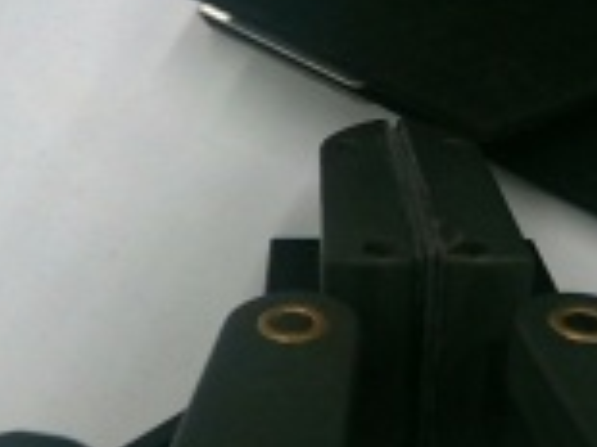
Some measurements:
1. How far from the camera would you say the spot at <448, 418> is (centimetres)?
It's 8.3 cm away.
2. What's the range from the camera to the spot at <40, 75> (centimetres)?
It's roughly 13.4 cm from the lens.
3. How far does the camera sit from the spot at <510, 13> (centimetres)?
The depth is 10.3 cm.
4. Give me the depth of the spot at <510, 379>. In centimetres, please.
I'd say 7.6 cm.
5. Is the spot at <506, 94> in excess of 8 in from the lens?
Nope
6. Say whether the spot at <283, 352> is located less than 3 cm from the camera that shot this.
Nope
